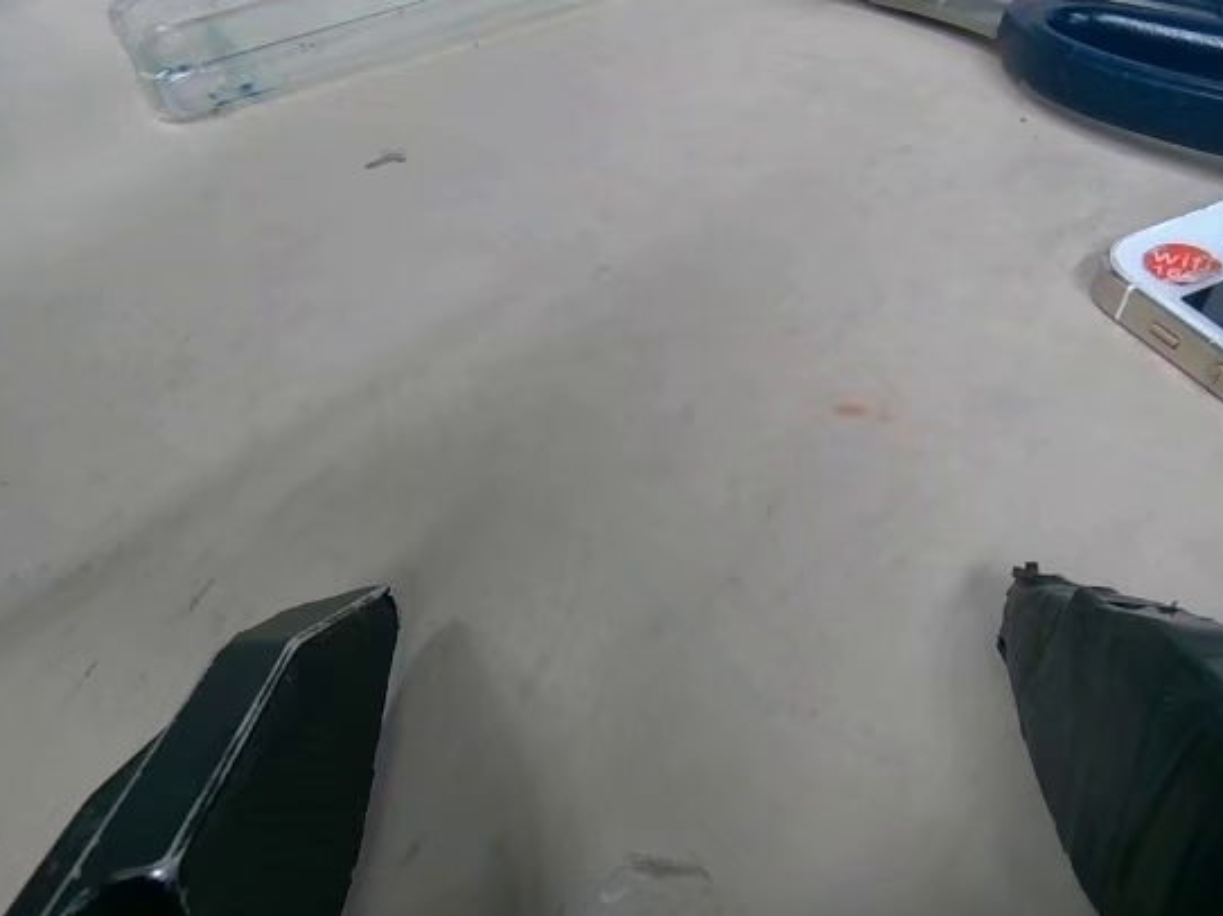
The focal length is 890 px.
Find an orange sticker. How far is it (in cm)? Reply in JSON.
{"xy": [1181, 265], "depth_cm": 14.4}
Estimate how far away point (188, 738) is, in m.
0.07
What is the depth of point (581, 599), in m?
0.11
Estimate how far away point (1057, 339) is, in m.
0.14
